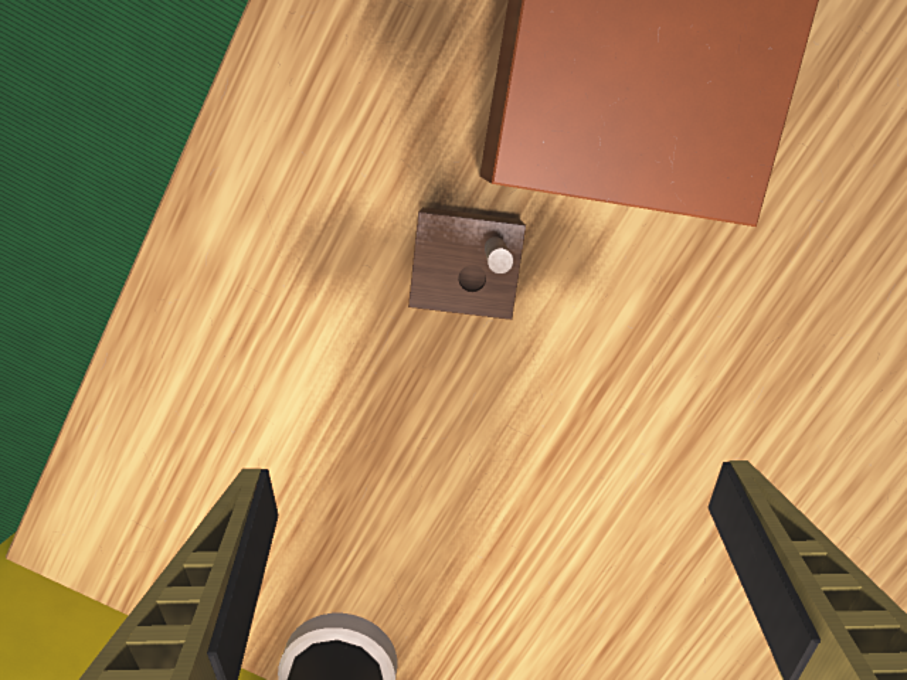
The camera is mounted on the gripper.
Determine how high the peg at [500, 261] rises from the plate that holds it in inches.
Roughly 2.2 in.

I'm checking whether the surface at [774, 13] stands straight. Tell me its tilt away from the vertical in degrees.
Roughly 90°.

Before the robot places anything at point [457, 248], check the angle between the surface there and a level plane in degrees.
Roughly 0°.

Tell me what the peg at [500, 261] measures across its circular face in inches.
Roughly 0.5 in.

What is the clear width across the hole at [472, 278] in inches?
Roughly 0.7 in.

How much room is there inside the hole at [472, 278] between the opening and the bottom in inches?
Roughly 0.3 in.

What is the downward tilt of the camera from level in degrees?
Roughly 75°.

